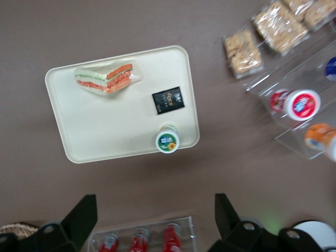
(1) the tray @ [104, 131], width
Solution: I'd estimate 269 millimeters.
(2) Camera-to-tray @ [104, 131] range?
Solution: I'd estimate 562 millimeters.
